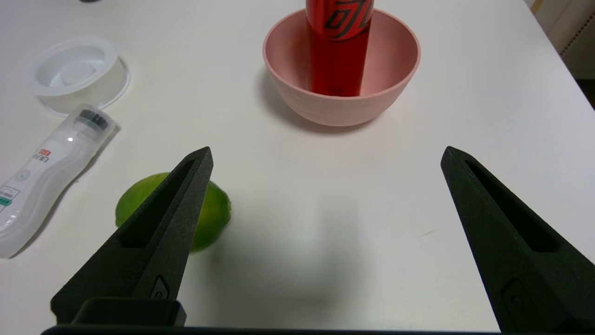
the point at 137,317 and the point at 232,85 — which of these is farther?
the point at 232,85

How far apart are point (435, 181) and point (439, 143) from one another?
5.0 centimetres

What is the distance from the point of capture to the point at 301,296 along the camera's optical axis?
23.6cm

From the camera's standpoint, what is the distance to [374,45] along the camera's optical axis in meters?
0.340

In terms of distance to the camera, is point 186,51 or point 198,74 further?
point 186,51

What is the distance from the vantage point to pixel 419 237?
0.854 feet

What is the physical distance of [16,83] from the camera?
0.385 m

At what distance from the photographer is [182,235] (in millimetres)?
90

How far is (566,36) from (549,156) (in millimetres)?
1274

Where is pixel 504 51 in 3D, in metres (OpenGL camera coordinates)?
(0.273, 0.158, -0.399)

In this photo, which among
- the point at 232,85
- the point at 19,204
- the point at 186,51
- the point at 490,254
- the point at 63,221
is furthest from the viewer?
the point at 186,51

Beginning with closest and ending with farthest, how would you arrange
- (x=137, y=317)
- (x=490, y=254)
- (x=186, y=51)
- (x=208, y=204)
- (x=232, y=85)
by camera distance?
(x=137, y=317) < (x=490, y=254) < (x=208, y=204) < (x=232, y=85) < (x=186, y=51)

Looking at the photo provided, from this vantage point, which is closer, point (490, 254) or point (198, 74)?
point (490, 254)

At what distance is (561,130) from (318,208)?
0.279m

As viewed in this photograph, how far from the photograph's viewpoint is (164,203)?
3.56 inches

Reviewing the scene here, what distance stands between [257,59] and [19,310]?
34.7cm

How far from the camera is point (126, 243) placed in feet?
0.252

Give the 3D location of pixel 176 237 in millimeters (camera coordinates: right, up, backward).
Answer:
(-35, -19, -86)

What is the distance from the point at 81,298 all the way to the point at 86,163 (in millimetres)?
294

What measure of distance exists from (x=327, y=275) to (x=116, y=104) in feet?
1.035

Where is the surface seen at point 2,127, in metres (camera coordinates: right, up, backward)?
(-0.341, 0.048, -0.343)

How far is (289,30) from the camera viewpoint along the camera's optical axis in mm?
319

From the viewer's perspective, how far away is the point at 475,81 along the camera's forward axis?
1.204ft
